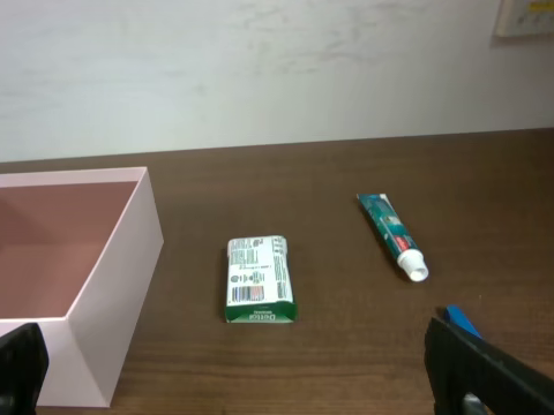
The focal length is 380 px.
In the comparison of the teal toothpaste tube at pixel 375,203 and the green soap packet at pixel 260,301, the gripper's nearest is the green soap packet.
